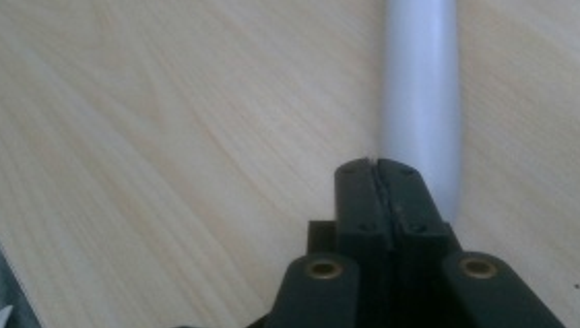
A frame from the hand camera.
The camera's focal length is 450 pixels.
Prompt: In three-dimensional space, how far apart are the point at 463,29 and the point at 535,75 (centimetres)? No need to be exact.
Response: 3 centimetres

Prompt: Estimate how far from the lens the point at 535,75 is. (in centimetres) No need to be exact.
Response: 16 centimetres

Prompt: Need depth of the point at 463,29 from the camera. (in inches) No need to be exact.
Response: 7 inches

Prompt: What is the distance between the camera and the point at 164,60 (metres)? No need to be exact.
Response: 0.18 metres

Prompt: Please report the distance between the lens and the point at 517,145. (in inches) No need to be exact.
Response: 6 inches

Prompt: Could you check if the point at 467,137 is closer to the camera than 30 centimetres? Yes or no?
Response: yes

